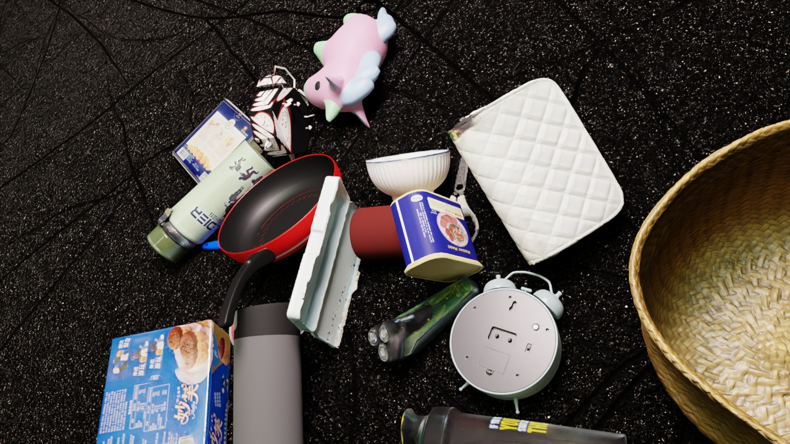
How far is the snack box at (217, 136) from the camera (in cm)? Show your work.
Endpoints: (244, 113), (186, 172)
Actual size ≈ 14.9 cm
Apparent size = √((244 − 186)² + (172 − 113)²) = 83 px
Focal length ≈ 570 px
Depth = focal length × actual size / apparent size = 570 × 14.9 / 83 = 102.3 cm
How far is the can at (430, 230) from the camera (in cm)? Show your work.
Endpoints: (426, 190), (446, 282)
Actual size ≈ 11.7 cm
Apparent size = √((446 − 426)² + (282 − 190)²) = 94 px
Depth = focal length × actual size / apparent size = 570 × 11.7 / 94 = 70.9 cm
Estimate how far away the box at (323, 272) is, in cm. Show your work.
Endpoints: (341, 179), (298, 329)
Actual size ≈ 20.6 cm
Apparent size = √((341 − 298)² + (329 − 179)²) = 156 px
Depth = focal length × actual size / apparent size = 570 × 20.6 / 156 = 75.3 cm
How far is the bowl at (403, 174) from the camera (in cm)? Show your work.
Endpoints: (368, 175), (450, 162)
Actual size ≈ 11.6 cm
Apparent size = √((450 − 368)² + (175 − 162)²) = 83 px
Depth = focal length × actual size / apparent size = 570 × 11.6 / 83 = 79.7 cm
